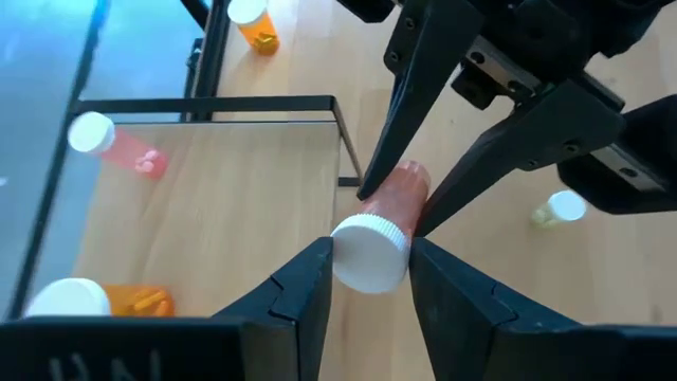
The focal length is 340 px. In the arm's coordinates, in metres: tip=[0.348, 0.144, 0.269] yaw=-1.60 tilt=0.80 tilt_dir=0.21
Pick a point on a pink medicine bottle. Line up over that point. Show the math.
Pink medicine bottle: pixel (378, 229)
Going straight down, the gripper lands at: (374, 256)
Gap right in the image ≈ 0.002 m
Gap up in the image ≈ 0.008 m
Image right, in the arm's axes = (cos(yaw), sin(yaw)) = (cos(-1.60), sin(-1.60)) = (-0.029, -1.000)
Image up, in the arm's axes = (-sin(yaw), cos(yaw)) = (1.000, -0.029)
Move = gap right * image right + gap up * image up = 0.002 * (-0.029, -1.000) + 0.008 * (1.000, -0.029) = (0.008, -0.002) m
Target = tip + move = (0.348, 0.144) + (0.008, -0.002) = (0.356, 0.142) m
Length of the move = sqrt(0.008^2 + (-0.002)^2) = 0.008 m
Lined up already (within 0.02 m)? 0.008 < 0.02, so yes
